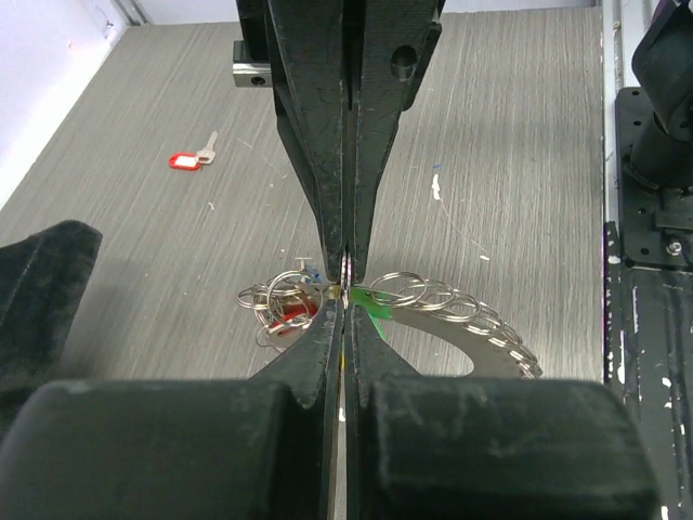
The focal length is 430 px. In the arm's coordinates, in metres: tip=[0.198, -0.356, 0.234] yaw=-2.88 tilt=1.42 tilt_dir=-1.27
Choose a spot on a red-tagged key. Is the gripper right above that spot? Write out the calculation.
Red-tagged key: pixel (181, 161)
Going straight down, the gripper lands at: (405, 420)
Offset right in the picture ≈ -0.253 m
Offset up in the picture ≈ 0.306 m
Picture right, in the arm's axes = (cos(yaw), sin(yaw)) = (cos(-2.88), sin(-2.88)) = (-0.966, -0.259)
Picture up, in the arm's axes = (-sin(yaw), cos(yaw)) = (0.259, -0.966)
Move = offset right · picture right + offset up · picture up = -0.253 · (-0.966, -0.259) + 0.306 · (0.259, -0.966) = (0.324, -0.230) m
Target = tip + move = (0.198, -0.356) + (0.324, -0.230) = (0.522, -0.586) m
Distance to move = √(0.324² + (-0.230)²) = 0.397 m
Lined up (within 0.02 m)? 0.397 ≥ 0.02, so no
